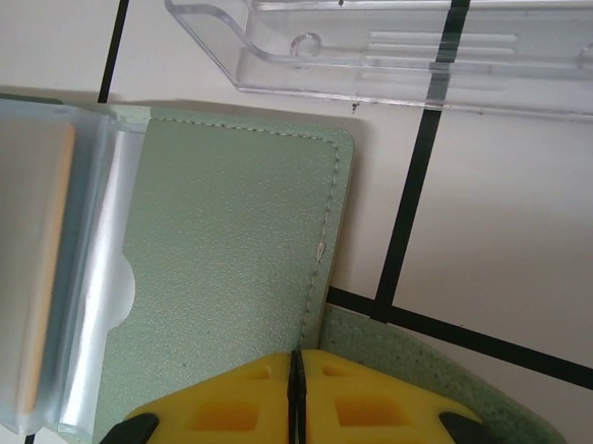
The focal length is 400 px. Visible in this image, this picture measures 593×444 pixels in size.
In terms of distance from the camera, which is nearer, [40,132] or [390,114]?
[390,114]

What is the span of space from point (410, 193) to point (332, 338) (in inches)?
1.49

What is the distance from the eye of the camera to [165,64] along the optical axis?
0.385 ft

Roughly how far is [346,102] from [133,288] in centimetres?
7.4

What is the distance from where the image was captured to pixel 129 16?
4.85 inches

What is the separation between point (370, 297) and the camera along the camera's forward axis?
0.304 ft

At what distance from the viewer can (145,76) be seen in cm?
12.0

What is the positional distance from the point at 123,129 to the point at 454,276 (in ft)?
0.32

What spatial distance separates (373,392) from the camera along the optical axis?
0.230ft

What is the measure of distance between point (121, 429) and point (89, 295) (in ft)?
0.21

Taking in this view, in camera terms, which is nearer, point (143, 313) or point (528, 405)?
point (528, 405)

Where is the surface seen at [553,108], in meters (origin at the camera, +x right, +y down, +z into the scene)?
(0.052, -0.023, 0.081)

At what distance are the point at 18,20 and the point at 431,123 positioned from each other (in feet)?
0.49

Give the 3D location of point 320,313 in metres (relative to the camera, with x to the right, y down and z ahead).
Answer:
(0.006, 0.021, 0.092)

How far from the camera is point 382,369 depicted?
3.50 inches

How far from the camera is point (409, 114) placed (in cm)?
9.2

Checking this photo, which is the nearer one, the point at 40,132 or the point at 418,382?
the point at 418,382

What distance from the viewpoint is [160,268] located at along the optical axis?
106 millimetres

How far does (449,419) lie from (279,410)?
2.6cm

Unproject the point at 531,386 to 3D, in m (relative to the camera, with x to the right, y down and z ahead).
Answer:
(0.047, 0.033, 0.081)

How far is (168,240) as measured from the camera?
10.5 centimetres
